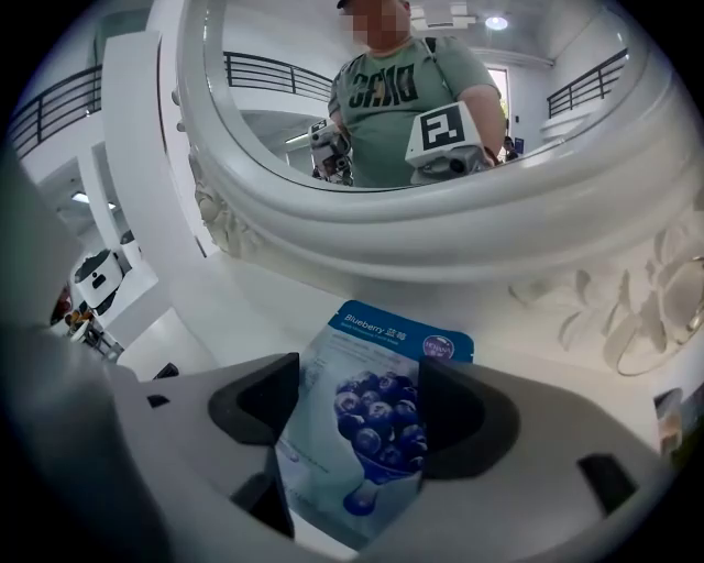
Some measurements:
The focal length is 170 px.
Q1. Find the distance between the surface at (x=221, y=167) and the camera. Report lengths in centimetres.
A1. 12.3 centimeters

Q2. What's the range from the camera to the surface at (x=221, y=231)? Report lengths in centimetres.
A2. 21.5 centimeters

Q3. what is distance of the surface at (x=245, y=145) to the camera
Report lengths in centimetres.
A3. 13.7 centimeters

